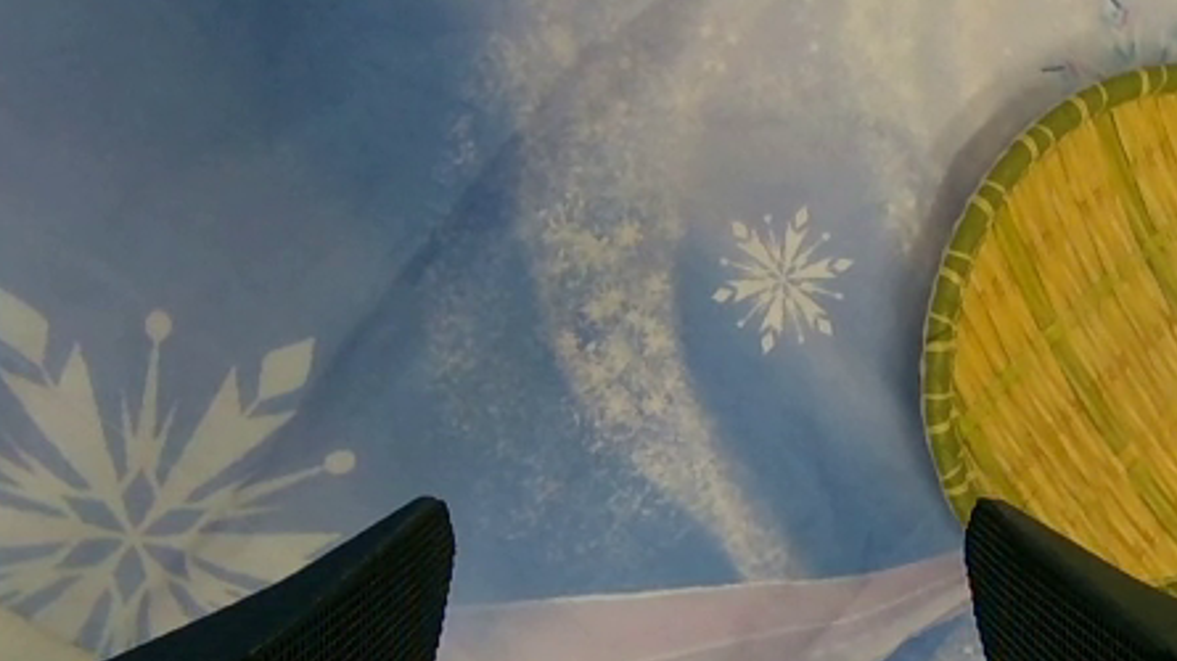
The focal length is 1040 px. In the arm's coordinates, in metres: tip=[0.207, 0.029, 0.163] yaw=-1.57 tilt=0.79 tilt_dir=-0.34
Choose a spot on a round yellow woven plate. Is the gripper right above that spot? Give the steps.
Round yellow woven plate: pixel (1146, 355)
Spot straight below the gripper: (545, 394)
Error right in the picture ≈ 0.197 m
Error up in the picture ≈ 0.005 m
Picture right, in the arm's axes = (cos(yaw), sin(yaw)) = (cos(-1.57), sin(-1.57)) = (0.001, -1.000)
Picture up, in the arm's axes = (-sin(yaw), cos(yaw)) = (1.000, 0.001)
Move = error right · picture right + error up · picture up = 0.197 · (0.001, -1.000) + 0.005 · (1.000, 0.001) = (0.005, -0.197) m
New position = tip + move = (0.207, 0.029) + (0.005, -0.197) = (0.212, -0.168) m
Distance to move = √(0.005² + (-0.197)²) = 0.197 m
Lined up (within 0.02 m)? 0.197 ≥ 0.02, so no
